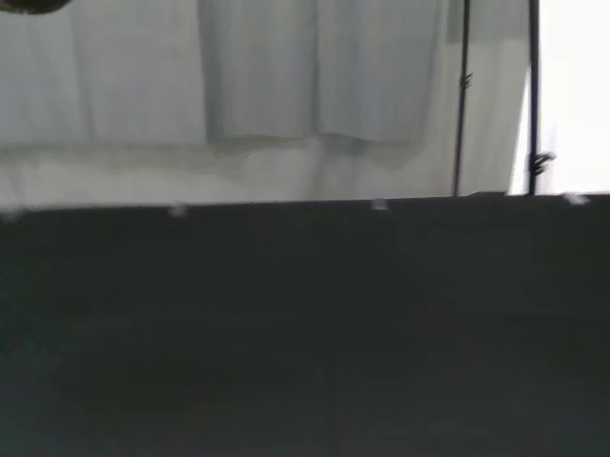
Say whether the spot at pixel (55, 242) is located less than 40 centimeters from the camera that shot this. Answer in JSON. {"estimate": false}
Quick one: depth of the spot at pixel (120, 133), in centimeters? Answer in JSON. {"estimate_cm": 120}
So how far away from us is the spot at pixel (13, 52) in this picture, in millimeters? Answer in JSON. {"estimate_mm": 1129}
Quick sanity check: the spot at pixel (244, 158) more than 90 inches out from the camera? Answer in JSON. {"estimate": false}
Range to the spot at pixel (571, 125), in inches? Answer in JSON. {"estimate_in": 44}
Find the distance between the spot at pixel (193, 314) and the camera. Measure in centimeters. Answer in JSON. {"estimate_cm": 59}
